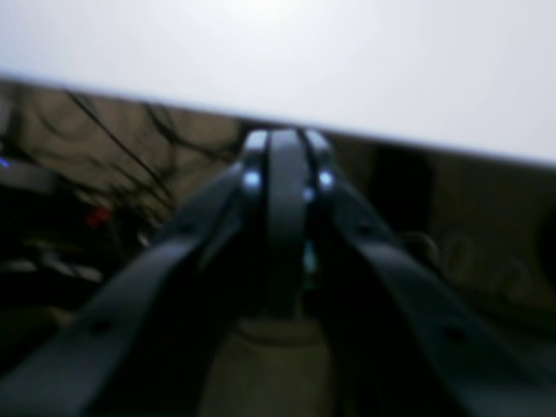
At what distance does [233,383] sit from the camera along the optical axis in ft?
3.29

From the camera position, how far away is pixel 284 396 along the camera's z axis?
1.00 m

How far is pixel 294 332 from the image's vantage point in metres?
1.01

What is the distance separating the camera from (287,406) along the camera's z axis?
100.0 cm

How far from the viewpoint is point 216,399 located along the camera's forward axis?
999 mm
